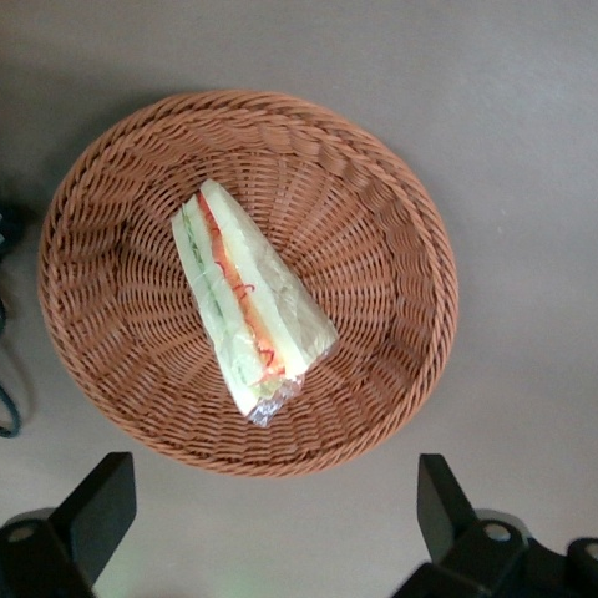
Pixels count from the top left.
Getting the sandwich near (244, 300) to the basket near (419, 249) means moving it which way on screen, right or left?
Right.
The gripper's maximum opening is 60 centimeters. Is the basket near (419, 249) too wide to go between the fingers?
No.
